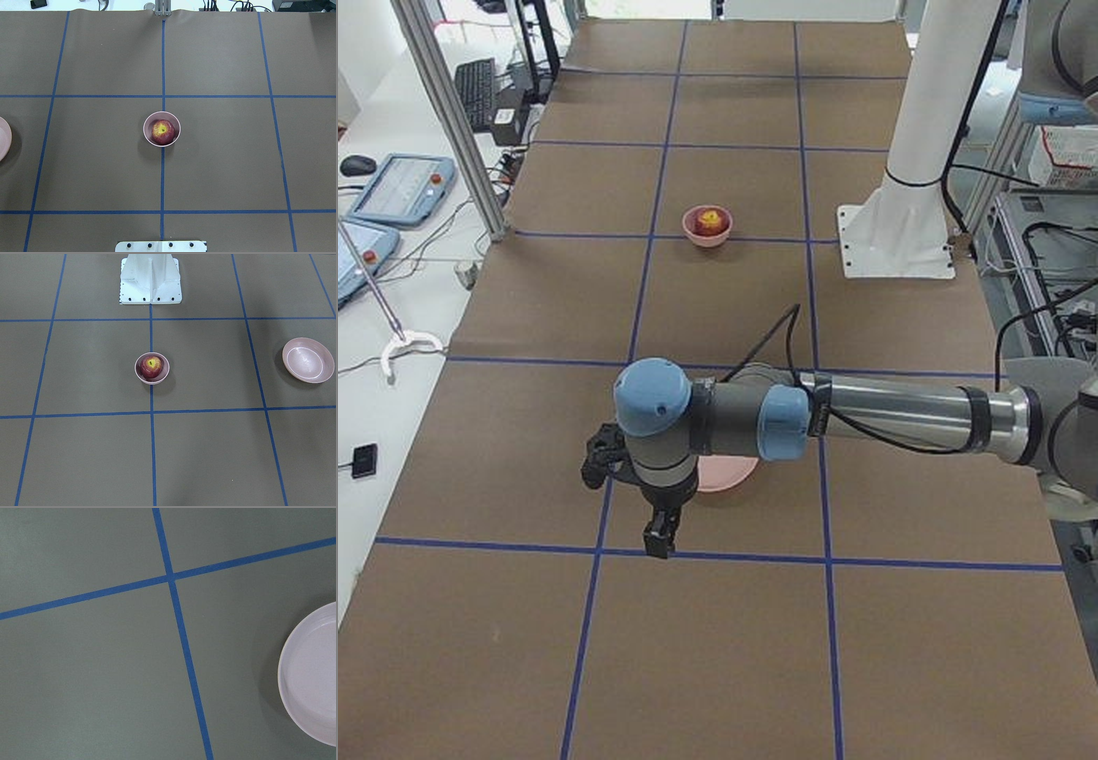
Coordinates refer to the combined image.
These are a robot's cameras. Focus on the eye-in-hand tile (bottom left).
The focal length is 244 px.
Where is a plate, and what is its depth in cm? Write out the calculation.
Pixel: (315, 686)
Endpoints: (306, 616), (306, 733)
Apparent span = 733 − 616 = 117 px
True span ≈ 15.6 cm
Depth = focal length × true span ÷ apparent span = 244 × 15.6 ÷ 117 = 32.5 cm
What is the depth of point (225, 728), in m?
0.355
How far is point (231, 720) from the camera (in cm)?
35.4
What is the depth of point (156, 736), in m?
0.357
